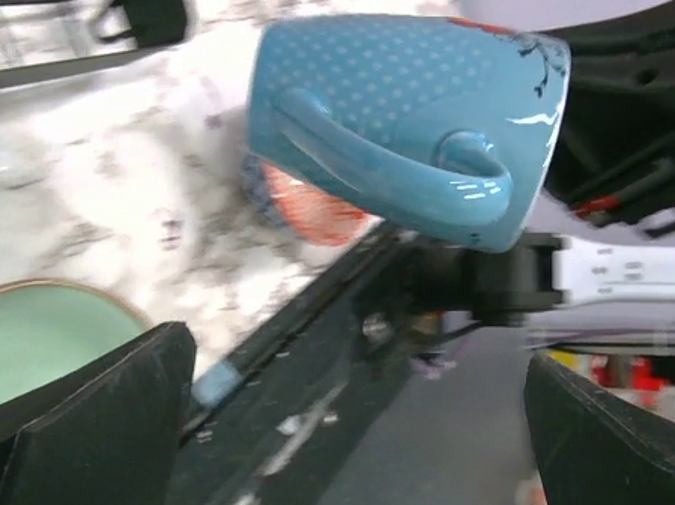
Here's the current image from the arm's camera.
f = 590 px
Pushing the handle at (442, 196) rightward: does that bring it nearer the image centre?
no

If the hand sits mid-frame, which side of it, right or left, has less room to spare because of the mint-green bowl at (21, 335)?
left

To slide the mint-green bowl at (21, 335) to the horizontal centre of the photo, which way should it move, right or left?
right

A person stands in front of the camera, facing it. Which of their hands, left or right, is nearer to the handle at (442, 196)?
left

